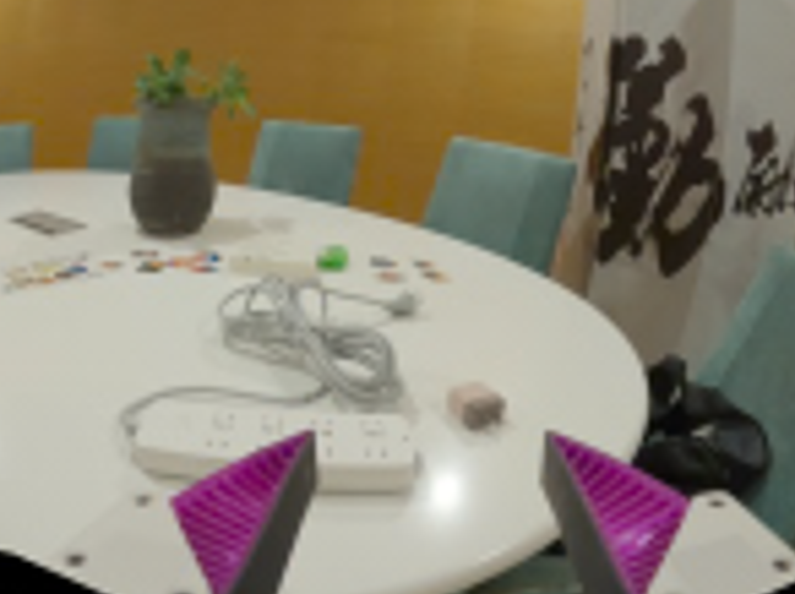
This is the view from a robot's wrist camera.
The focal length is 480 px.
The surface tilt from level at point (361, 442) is 3 deg.
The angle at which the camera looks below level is 21 deg.
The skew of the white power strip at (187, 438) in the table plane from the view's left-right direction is 6 deg.
